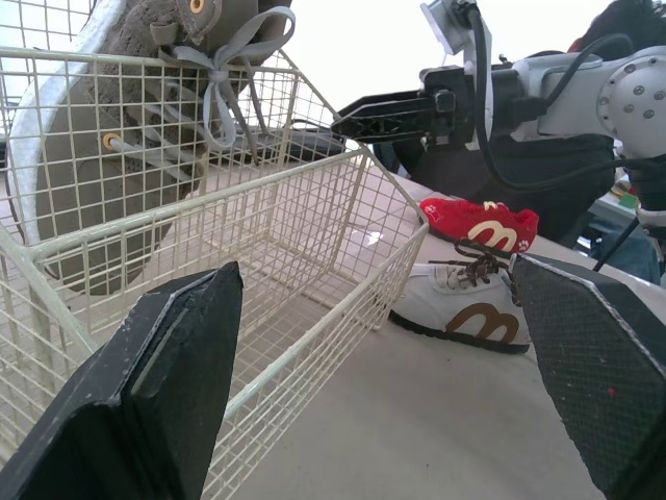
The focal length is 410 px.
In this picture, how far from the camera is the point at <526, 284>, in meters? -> About 0.096 m.
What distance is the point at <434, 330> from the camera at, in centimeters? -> About 37.7 cm.
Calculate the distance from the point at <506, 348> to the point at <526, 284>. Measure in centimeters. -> About 31.7 cm.
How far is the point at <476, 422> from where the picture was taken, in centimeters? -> About 29.5 cm.
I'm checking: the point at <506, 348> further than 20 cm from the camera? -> Yep.
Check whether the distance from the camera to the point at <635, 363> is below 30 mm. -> Nope.
